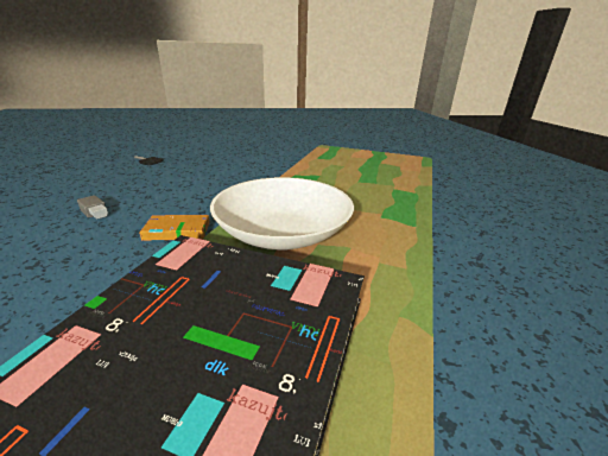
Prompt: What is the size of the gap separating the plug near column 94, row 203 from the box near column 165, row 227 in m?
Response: 0.05

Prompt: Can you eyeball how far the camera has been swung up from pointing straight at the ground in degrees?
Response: 61

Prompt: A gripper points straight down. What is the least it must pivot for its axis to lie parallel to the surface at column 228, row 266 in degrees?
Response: 90

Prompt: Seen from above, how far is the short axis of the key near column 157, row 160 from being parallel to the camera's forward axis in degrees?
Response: 29

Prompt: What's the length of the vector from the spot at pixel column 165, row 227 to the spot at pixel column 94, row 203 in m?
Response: 0.10

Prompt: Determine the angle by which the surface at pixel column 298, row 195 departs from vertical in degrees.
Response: 44

